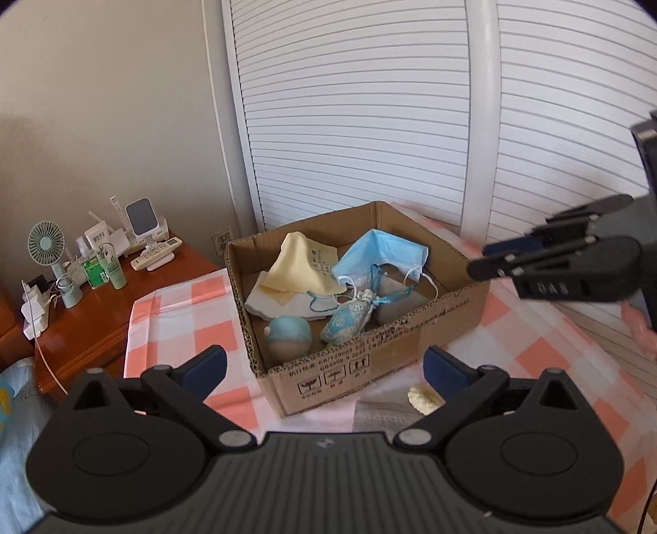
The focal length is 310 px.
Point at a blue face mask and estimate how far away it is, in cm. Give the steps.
Position in the image: (377, 247)
Edge pixels: (339, 259), (428, 252)
Span in the image = sqrt((428 - 339)^2 + (259 - 252)^2) = 89 px
Actual span ≈ 11.3 cm
Distance from the camera = focal length * actual span / span in the image = 310 * 11.3 / 89 = 39.4 cm
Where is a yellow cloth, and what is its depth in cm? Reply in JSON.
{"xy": [304, 264], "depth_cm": 39.9}
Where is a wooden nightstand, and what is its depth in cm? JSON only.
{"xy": [85, 336], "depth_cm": 45.7}
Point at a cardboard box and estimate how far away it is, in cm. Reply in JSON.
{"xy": [329, 373], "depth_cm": 25.6}
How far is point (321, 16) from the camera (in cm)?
49.1
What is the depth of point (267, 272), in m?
0.42
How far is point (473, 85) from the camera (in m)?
0.36
